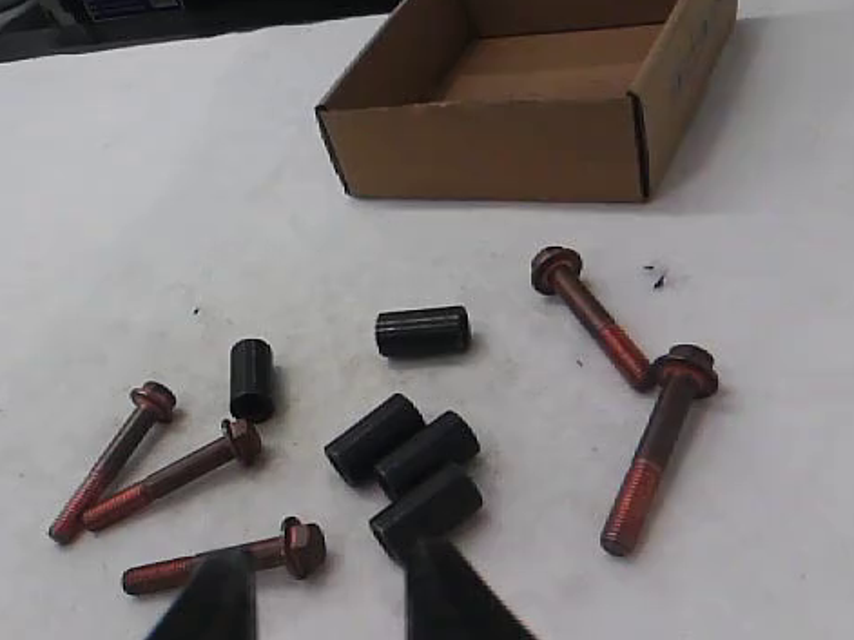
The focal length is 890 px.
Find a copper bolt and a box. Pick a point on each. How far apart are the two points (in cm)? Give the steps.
Copper bolt: pixel (555, 265), depth ≈ 31.9 cm
Box: pixel (410, 126), depth ≈ 36.6 cm
Difference across the image ≈ 7.9 cm
Depth difference = 36.6 - 31.9 = 4.7 cm
Distance = sqrt(difference across the image^2 + depth difference^2) = sqrt(7.9^2 + 4.7^2) = 9.2 cm
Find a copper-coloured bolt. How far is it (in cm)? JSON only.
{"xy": [240, 443], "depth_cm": 30.9}
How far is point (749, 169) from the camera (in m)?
0.333
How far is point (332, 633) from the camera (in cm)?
25.8
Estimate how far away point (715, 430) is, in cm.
26.1
